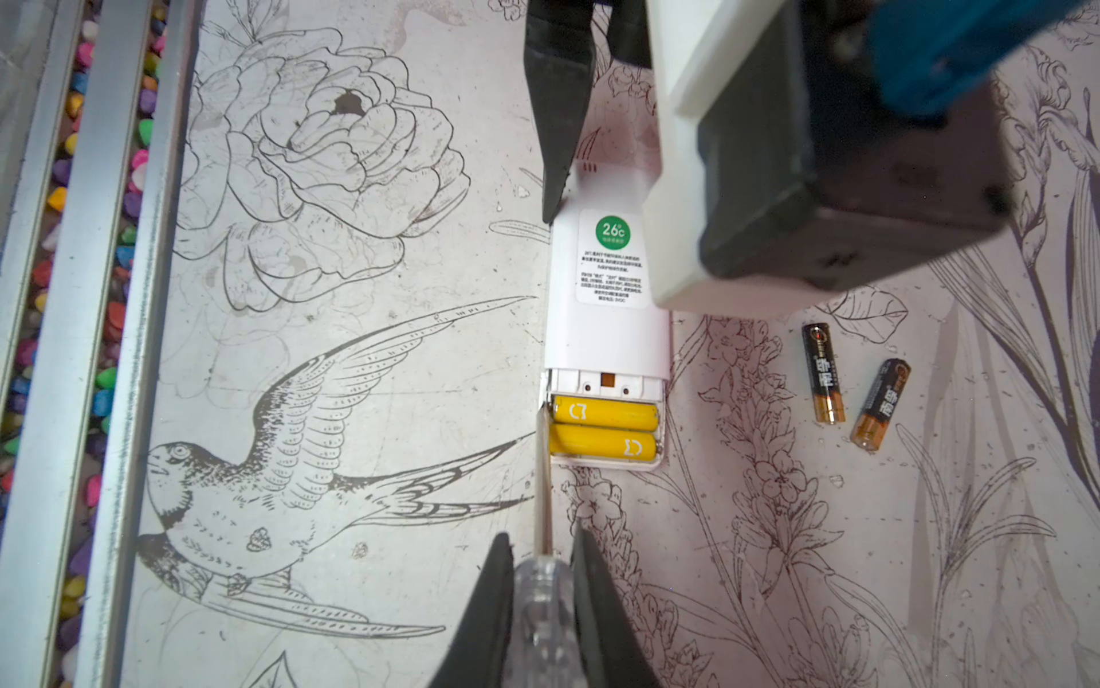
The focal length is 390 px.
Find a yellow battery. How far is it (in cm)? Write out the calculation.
Location: (574, 409)
Edges: (552, 408), (658, 418)
Span in pixels = sqrt((658 - 552)**2 + (418 - 408)**2) = 106 px
Physical span ~ 4.3 cm
Depth = focal length * physical span / span in pixels = 390 * 4.3 / 106 = 15.8 cm
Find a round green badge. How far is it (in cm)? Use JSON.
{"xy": [613, 230], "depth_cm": 17.0}
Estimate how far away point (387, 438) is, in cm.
16.1
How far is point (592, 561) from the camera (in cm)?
7.4
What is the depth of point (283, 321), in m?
0.17
